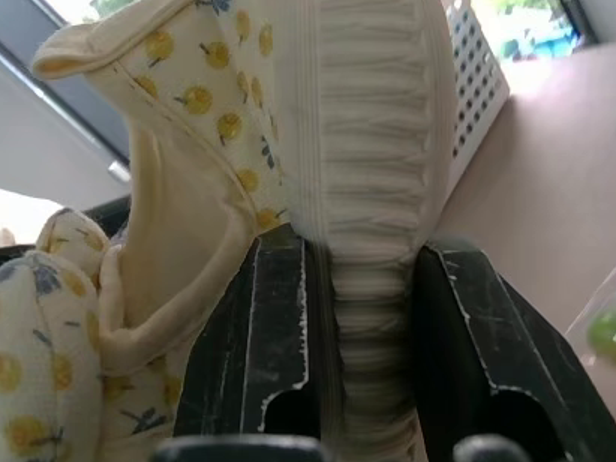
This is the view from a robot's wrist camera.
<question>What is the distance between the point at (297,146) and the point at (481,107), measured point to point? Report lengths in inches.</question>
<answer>Around 22.2 in.</answer>
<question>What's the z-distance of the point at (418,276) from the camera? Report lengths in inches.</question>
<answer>Around 3.3 in.</answer>
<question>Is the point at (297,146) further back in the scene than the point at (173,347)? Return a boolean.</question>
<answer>False</answer>
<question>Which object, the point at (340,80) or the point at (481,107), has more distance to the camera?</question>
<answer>The point at (481,107).</answer>
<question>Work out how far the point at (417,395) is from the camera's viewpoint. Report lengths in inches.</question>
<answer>Around 3.4 in.</answer>
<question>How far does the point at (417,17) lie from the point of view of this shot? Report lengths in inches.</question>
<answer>Around 3.4 in.</answer>
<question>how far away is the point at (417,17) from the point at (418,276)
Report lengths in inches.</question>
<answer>Around 1.5 in.</answer>
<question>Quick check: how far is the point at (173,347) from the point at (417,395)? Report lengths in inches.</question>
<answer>Around 2.3 in.</answer>
